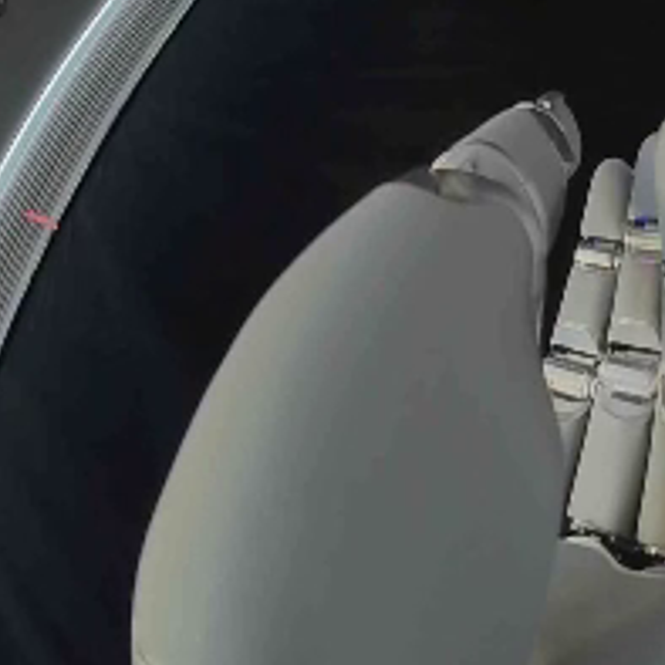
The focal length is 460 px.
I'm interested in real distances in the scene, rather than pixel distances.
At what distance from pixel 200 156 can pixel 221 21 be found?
1.722 feet

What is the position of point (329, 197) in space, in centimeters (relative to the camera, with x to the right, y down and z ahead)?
(-1.1, -21.2, 89.6)

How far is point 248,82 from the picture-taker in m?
1.175

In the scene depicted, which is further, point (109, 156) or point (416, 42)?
point (109, 156)

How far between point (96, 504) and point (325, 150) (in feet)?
2.502

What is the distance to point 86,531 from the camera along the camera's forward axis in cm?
89.3

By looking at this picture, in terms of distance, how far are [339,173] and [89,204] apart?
838 mm

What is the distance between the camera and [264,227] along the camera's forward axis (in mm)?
945

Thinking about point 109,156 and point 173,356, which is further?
point 109,156

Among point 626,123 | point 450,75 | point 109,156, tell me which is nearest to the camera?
point 626,123

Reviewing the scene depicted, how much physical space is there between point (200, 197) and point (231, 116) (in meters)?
0.208

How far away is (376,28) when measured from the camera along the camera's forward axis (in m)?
1.038

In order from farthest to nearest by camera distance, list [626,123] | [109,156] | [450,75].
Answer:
[109,156] → [450,75] → [626,123]

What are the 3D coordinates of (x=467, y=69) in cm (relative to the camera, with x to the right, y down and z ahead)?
(26.8, -44.6, 86.4)

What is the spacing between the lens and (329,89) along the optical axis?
102.2cm

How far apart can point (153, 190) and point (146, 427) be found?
1.697 ft

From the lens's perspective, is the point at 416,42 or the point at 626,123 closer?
the point at 626,123

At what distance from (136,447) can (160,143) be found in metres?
0.691

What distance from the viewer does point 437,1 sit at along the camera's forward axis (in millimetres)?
984

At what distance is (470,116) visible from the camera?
0.808 m

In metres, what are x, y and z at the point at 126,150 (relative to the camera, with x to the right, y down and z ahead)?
(-0.641, -0.413, 1.309)

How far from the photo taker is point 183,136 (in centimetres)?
120.2

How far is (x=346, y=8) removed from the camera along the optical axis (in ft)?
3.703
